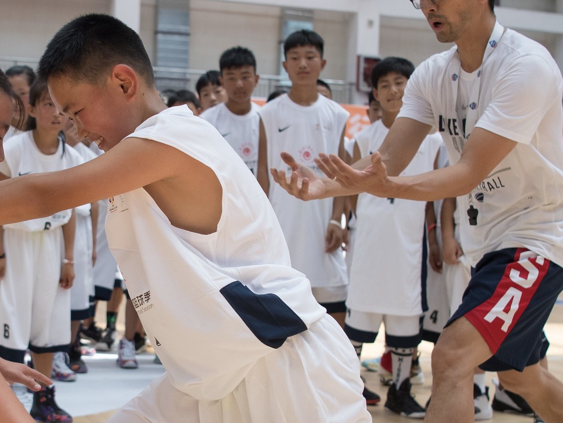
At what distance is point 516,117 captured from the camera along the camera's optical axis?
9.36ft

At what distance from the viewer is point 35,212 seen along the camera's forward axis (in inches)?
74.0

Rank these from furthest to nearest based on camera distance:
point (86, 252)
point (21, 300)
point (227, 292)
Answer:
1. point (86, 252)
2. point (21, 300)
3. point (227, 292)

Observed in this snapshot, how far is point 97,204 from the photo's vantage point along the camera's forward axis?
6.36m

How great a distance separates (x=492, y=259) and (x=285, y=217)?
8.53ft

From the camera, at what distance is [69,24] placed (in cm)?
204

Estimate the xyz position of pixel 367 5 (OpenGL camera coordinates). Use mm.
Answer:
(1944, 4842, -23956)

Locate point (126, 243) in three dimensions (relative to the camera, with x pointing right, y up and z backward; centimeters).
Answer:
(-33, -7, -204)

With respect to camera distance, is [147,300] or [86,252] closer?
[147,300]

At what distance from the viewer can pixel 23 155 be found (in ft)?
16.0

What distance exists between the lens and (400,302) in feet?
17.0

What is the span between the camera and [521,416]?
5.28 m

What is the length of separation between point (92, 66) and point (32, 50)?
2090 cm

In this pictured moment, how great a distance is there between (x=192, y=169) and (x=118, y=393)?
137 inches

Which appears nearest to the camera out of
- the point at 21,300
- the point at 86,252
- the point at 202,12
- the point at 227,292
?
the point at 227,292

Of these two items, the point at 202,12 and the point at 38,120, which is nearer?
the point at 38,120

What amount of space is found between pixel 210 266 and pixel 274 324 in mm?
180

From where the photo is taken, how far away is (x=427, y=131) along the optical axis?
3.28 meters

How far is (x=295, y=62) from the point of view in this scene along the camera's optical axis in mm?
5374

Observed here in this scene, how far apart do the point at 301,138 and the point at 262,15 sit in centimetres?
1855

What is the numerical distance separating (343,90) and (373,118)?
17.5m

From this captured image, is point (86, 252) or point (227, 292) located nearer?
point (227, 292)

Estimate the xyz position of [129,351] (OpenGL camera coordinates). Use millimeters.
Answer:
(-1007, -928, -6241)
